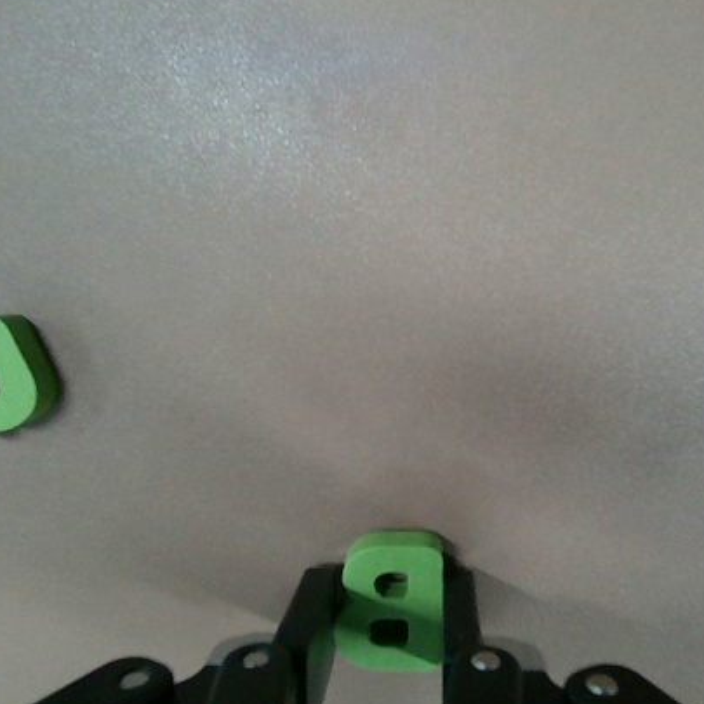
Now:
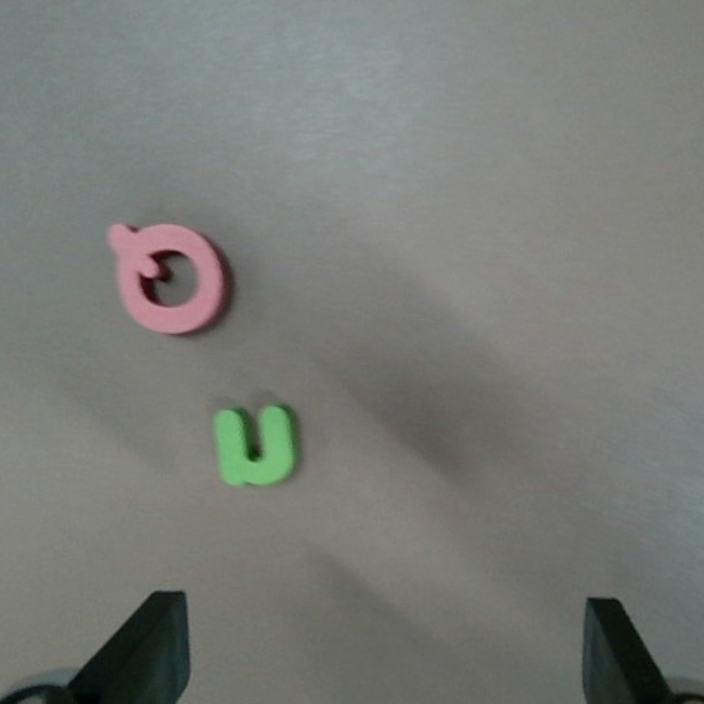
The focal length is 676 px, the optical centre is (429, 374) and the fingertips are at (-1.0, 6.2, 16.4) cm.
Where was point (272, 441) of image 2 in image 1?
[2, 366]
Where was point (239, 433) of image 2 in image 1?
out of view
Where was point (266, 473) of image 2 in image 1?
[9, 413]
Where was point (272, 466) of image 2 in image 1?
[12, 402]
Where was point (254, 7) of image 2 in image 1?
out of view
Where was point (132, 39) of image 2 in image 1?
out of view
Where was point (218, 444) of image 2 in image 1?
out of view
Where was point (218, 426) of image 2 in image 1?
out of view
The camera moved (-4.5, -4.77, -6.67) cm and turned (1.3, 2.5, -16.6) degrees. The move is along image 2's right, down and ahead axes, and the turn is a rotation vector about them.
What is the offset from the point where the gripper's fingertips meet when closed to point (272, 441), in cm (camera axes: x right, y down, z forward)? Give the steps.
Same point in image 1: (2, 366)
Lens distortion: small
Corrected for the turn = (2, 366) rotated by (-1.3, -2.5, 16.6) degrees = (-20, 252)
Parallax in x = -20 - 272 = -292 px
Pixels from centre = -20 - 429 = -449 px
Depth = (focal length * move right - pixels from centre * move ahead) / parallax = (676 * (-4.5) - (-449) * (-6.67)) / (-292) = (-3042 - 2994.83) / (-292) = -6036.83 / (-292) = 20.7 cm
Right of the camera = (x - centre x) * depth / focal length = (272 - 429) * 20.7 / 676 = -4.8 cm
Down from the camera = (y - centre y) * depth / focal length = (441 - 374) * 20.7 / 676 = 2.1 cm
Offset = (right, down, depth) - fingertips = (-4.8, 2.1, 20.7) - (-1.0, 6.2, 16.4) = (-3.8, -4.1, 4.3) cm
Between the fingers? no
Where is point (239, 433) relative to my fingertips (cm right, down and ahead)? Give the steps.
Same point in image 1: out of view, so can't triangulate
Depth by eye ~ 20.9 cm
Right of the camera = (x - centre x) * depth / focal length = (239 - 429) * 20.9 / 676 = -5.9 cm
Down from the camera = (y - centre y) * depth / focal length = (433 - 374) * 20.9 / 676 = 1.8 cm
Offset = (right, down, depth) - fingertips = (-5.9, 1.8, 20.9) - (-1.0, 6.2, 16.4) = (-4.9, -4.4, 4.5) cm
Between the fingers? no
